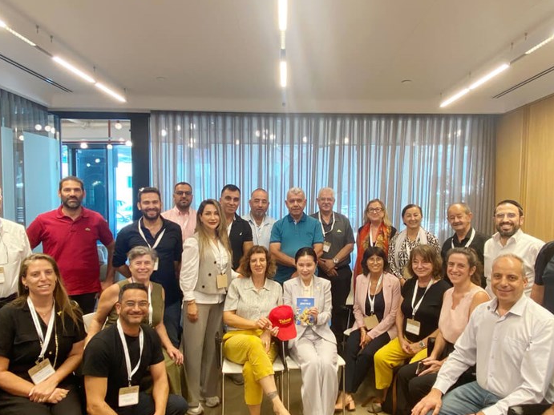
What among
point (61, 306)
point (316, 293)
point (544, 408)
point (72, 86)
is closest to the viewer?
point (544, 408)

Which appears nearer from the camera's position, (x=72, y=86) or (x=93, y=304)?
(x=93, y=304)

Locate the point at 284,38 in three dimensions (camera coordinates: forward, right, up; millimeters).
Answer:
(3203, 68, 1509)

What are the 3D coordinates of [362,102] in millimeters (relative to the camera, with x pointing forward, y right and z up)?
(5269, 1281, 1565)

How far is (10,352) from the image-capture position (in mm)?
1889

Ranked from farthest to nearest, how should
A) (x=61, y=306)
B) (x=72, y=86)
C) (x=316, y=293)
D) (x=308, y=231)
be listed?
(x=72, y=86), (x=308, y=231), (x=316, y=293), (x=61, y=306)

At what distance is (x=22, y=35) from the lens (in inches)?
119

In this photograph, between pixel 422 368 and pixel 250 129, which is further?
pixel 250 129

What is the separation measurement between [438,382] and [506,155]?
4453 mm

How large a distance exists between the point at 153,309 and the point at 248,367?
0.76 meters

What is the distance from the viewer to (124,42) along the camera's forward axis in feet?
11.0

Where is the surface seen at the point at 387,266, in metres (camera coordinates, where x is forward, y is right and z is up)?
(3.04, 0.97, -0.51)

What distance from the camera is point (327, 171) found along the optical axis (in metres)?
5.62

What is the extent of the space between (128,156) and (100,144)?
737mm

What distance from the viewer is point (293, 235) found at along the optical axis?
3345 millimetres

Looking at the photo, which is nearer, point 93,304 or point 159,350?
point 159,350

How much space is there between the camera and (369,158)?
560 centimetres

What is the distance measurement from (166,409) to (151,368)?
27cm

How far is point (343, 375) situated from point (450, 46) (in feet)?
10.3

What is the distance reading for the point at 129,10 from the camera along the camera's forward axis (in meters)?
2.78

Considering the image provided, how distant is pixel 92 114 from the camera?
5.50 metres

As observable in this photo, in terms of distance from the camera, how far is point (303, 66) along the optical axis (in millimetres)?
3882

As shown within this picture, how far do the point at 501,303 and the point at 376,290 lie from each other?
3.73ft
